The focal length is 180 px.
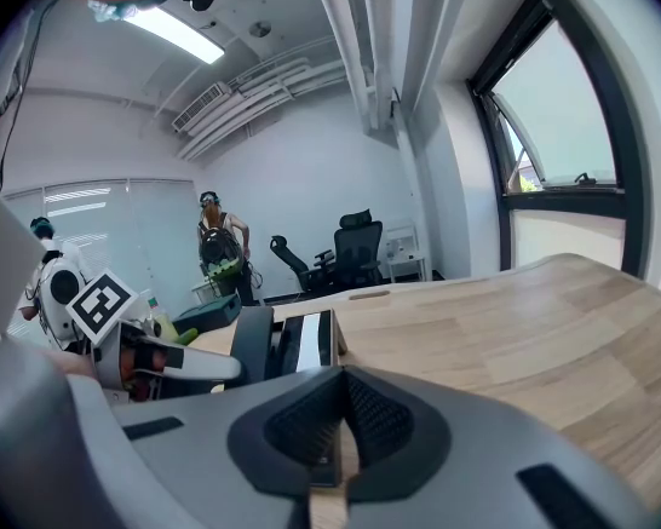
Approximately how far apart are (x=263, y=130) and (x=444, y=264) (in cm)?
291.8

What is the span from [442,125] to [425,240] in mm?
1031

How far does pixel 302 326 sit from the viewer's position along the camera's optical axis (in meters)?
0.22

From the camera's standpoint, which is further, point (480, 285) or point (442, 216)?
point (442, 216)

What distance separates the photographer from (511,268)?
0.94 m

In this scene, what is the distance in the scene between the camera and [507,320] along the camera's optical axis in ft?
0.71

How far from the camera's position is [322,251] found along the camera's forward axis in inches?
96.60

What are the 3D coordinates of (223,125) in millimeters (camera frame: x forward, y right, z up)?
(1983, -1461, 1897)

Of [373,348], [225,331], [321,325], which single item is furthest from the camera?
[225,331]

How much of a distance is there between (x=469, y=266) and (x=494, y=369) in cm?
123.6

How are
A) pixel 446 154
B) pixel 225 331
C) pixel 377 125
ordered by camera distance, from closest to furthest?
pixel 225 331, pixel 446 154, pixel 377 125

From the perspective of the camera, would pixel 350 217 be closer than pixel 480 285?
No

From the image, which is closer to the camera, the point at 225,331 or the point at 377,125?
the point at 225,331

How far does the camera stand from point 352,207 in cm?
221.0

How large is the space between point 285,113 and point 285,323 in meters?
2.90

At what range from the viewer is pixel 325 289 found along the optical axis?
1590mm

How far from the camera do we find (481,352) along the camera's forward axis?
18.6cm

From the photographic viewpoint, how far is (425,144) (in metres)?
1.47

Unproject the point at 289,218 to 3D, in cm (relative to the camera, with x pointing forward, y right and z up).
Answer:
(245.4, -55.5, 63.0)

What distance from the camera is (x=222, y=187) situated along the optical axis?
259.3cm

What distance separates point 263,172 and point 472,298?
2.77 meters

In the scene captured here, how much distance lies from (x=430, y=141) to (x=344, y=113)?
1232 mm

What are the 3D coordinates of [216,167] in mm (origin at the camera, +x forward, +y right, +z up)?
(2548, -1851, 1579)
